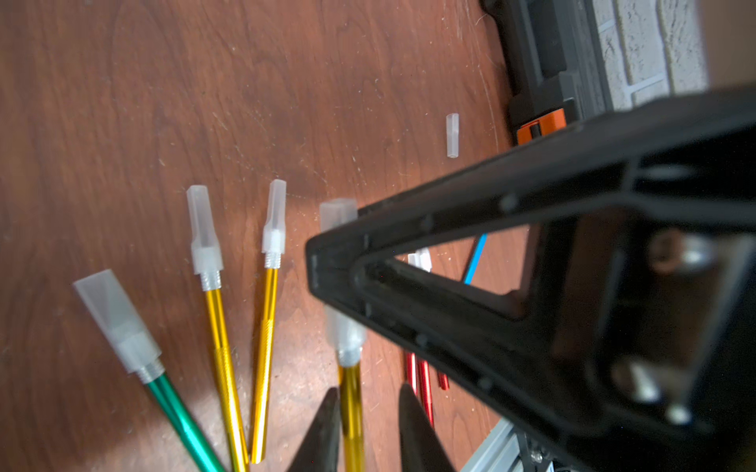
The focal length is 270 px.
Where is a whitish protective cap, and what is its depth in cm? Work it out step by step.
Location: (206, 246)
Edge pixels: (195, 185), (209, 272)
Size in the image = sqrt((209 - 195)^2 + (272 - 185)^2) = 88 px
Actual size ≈ 4.0 cm
Depth = focal length * actual size / size in the image = 270 * 4.0 / 88 = 12.3 cm
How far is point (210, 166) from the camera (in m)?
0.143
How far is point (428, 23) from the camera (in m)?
0.281
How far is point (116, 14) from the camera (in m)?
0.126
